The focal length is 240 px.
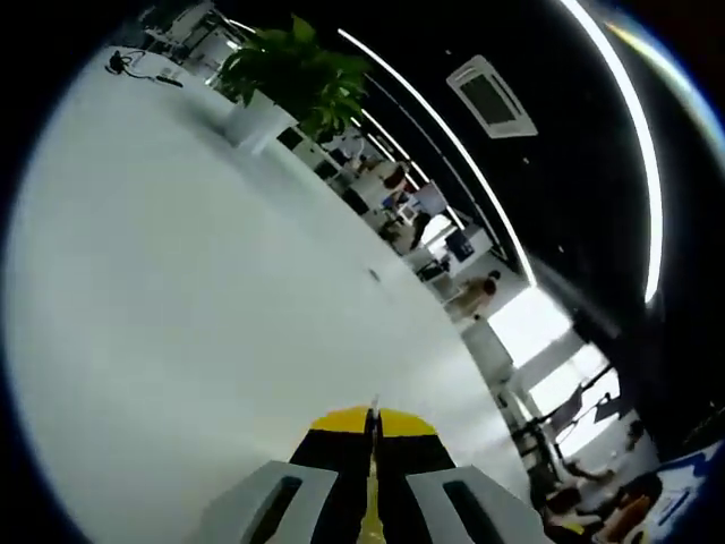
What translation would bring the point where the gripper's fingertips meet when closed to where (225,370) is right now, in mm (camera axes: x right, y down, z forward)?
(-95, -2, 6)

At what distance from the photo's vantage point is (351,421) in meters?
0.089

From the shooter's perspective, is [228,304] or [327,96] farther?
[327,96]

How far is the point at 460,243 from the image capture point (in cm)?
363.8

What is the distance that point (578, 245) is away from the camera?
8.096ft

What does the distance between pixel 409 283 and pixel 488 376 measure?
104.7 centimetres

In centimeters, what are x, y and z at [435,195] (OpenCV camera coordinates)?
(87.0, -144.7, 315.9)

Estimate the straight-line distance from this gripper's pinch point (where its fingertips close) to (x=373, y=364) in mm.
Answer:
171

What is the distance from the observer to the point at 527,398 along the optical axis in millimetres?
3691

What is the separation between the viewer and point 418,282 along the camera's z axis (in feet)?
3.683

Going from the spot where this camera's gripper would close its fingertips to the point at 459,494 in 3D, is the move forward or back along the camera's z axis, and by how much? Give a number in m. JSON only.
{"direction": "back", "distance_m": 0.077}

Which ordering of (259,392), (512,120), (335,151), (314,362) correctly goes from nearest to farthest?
(259,392) → (314,362) → (512,120) → (335,151)

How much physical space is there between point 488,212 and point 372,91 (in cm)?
409.6

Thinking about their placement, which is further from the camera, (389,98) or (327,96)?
(389,98)

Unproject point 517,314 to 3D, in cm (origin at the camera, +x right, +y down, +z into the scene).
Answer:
(338.2, 43.0, 499.5)

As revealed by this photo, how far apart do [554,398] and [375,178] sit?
15.574 feet

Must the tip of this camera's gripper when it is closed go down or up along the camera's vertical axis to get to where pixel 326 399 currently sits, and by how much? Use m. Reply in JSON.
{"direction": "down", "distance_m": 0.037}

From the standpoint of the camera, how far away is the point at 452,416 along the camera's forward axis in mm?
374

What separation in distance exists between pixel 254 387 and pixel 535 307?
601.6 cm

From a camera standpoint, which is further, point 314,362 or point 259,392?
point 314,362

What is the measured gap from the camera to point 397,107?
408.6 cm

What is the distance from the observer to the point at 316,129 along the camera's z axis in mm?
449

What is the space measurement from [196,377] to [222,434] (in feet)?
0.120

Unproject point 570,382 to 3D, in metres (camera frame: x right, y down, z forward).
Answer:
(3.737, 1.644, 3.232)

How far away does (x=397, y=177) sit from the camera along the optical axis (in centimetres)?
243.0

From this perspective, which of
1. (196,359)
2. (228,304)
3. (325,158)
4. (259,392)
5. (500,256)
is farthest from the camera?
(500,256)

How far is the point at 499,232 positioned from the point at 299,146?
511.4 centimetres
